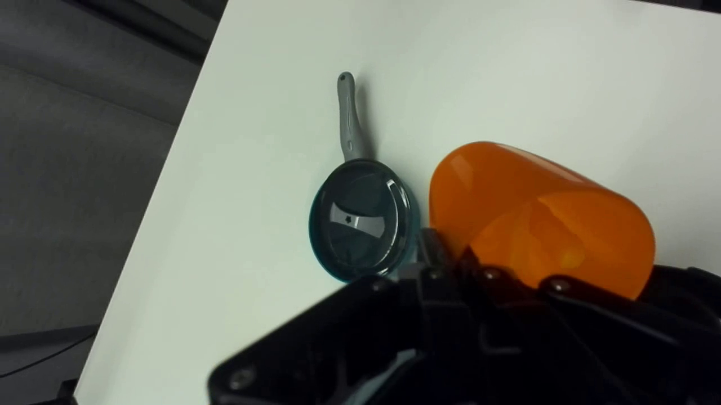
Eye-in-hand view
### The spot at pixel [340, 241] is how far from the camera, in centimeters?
40.2

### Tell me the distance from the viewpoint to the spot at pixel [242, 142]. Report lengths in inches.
20.5

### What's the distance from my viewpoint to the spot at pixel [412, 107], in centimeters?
40.8

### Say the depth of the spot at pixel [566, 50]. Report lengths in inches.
13.5

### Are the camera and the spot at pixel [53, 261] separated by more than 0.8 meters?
yes

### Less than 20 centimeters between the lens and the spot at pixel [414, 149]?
no

